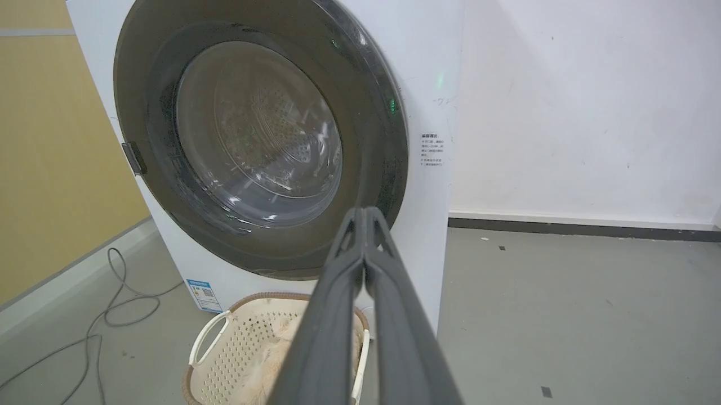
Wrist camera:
Q: Estimate the camera's range to point (515, 337). Use inches. Use a full sentence.
A: The camera is separated from point (515, 337) by 24.9 in.
Q: I need to know: is point (59, 364) nearer the camera than the door near (253, 140) is? Reply YES or NO.
A: NO
Q: distance camera point (516, 17)
Use inches. Use a full sentence.
A: The distance from the camera to point (516, 17) is 27.4 in.
Q: Point (424, 134) is how far from the camera, in inches? Use a full sentence.
A: Seen from the camera, point (424, 134) lies at a depth of 14.8 in.
Q: Give me the range from the camera to point (259, 269). Use inches. Use a full sentence.
A: The picture puts point (259, 269) at a depth of 21.0 in.
Q: how far away is point (227, 108) from the camera in this shot
Use inches. Use a full sentence.
A: Along the camera's viewing axis, point (227, 108) is 18.6 in out.
Q: Tell me the distance from the viewpoint to point (257, 309). Use inches. Use a full sentence.
A: From the lens, point (257, 309) is about 23.7 in away.
